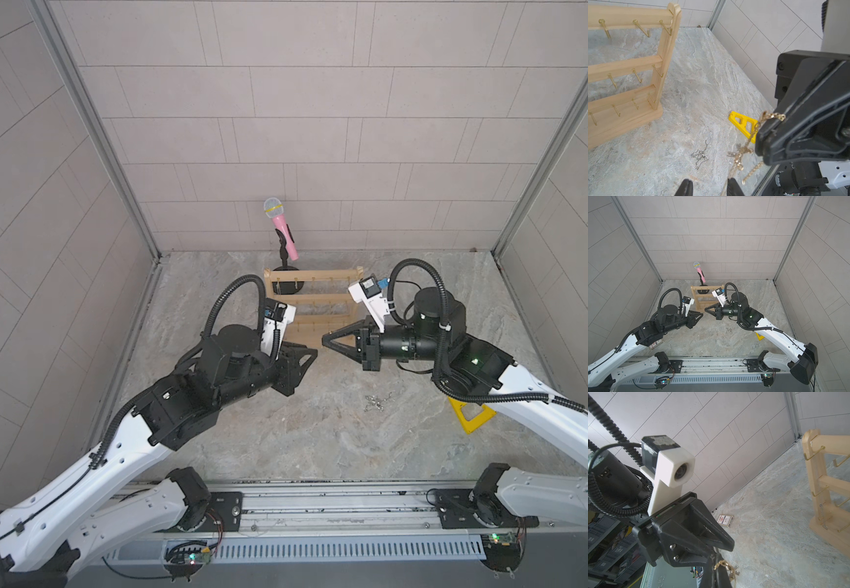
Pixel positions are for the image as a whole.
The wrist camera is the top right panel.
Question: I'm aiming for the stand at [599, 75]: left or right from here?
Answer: left

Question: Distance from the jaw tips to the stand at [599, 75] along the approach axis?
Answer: 157 mm

